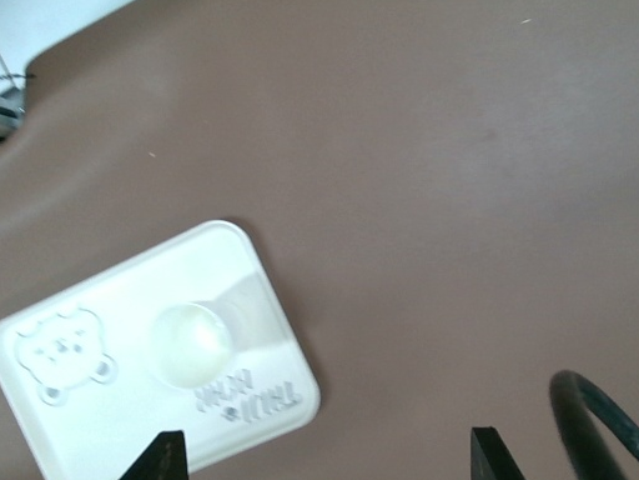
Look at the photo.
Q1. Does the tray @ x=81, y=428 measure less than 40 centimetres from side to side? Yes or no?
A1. Yes

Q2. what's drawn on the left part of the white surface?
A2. A simple line drawing of a cartoon bear.

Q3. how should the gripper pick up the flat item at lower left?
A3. Grip it by the raised rim and keep it level so the round piece on it doesn't slide off.

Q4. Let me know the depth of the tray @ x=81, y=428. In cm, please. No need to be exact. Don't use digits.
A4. Fifty-one centimetres

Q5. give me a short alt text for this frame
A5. Wrist-cam view of white tray on brown surface

